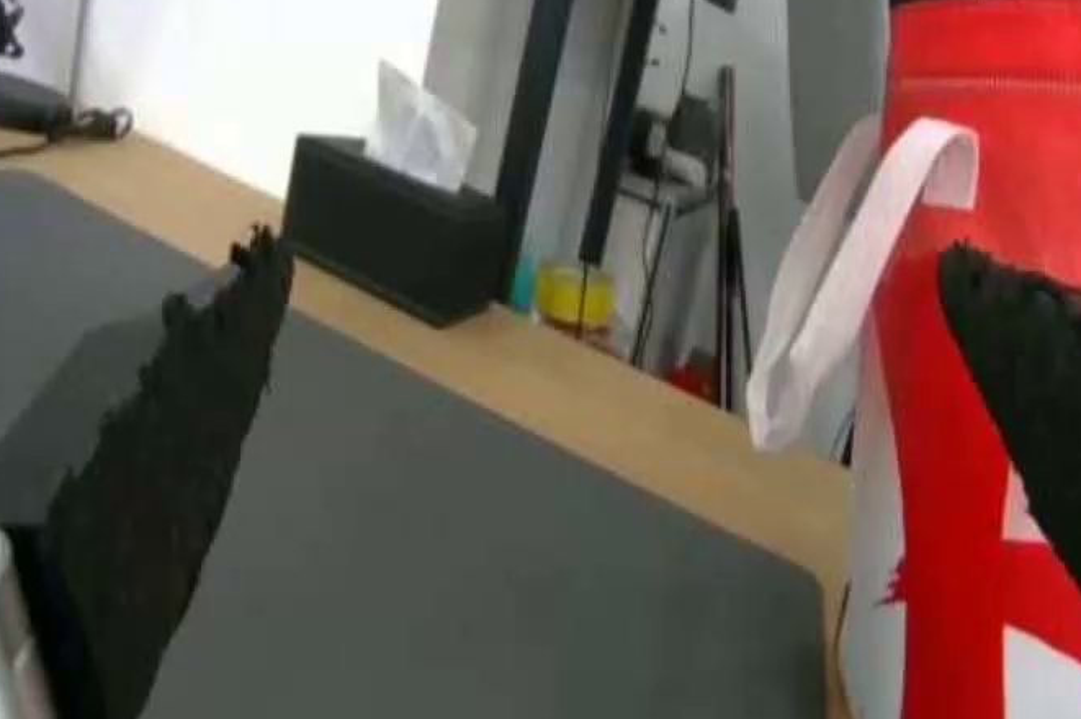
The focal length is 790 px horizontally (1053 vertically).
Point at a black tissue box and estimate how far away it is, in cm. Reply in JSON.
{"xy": [399, 237], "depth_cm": 79.0}
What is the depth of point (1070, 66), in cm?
25.1
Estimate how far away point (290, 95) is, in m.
1.02
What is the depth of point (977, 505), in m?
0.28
